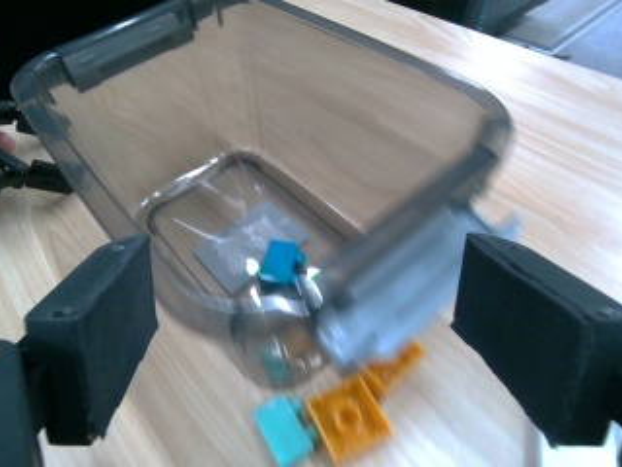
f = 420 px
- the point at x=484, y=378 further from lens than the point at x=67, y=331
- Yes
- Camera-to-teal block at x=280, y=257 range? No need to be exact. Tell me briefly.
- Looks like 0.28 metres.
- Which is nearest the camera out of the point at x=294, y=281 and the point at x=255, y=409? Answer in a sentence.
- The point at x=255, y=409 is closest.
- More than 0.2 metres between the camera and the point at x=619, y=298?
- Yes
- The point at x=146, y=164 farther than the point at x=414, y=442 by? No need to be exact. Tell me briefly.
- Around 0.10 metres deeper.
